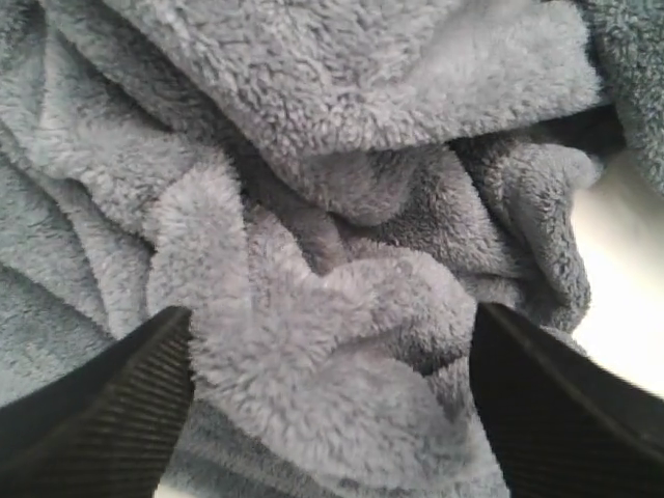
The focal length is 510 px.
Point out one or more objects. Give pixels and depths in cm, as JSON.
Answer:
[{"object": "towel", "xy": [343, 206], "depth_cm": 15.7}]

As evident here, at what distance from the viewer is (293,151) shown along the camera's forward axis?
0.123m

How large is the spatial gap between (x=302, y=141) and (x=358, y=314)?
4.5 centimetres

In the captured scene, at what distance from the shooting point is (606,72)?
0.168 metres

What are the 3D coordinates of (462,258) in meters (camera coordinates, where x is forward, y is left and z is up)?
(0.187, -0.048, -0.012)

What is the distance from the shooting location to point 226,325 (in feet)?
0.366

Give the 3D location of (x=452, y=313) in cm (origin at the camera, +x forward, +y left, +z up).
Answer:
(16.7, -4.0, -2.9)

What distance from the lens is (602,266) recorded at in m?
0.211

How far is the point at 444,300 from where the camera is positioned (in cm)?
16.3

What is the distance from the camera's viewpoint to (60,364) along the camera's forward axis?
0.190 m

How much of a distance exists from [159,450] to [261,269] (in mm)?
45

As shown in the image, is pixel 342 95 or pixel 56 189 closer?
pixel 342 95

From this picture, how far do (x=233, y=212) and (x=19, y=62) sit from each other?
8.7 cm

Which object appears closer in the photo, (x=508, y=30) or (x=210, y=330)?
(x=210, y=330)

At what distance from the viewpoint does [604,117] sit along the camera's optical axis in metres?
0.188

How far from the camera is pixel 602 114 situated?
0.188 meters

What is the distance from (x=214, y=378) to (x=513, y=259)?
0.408ft

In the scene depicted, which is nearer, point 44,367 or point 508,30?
point 508,30
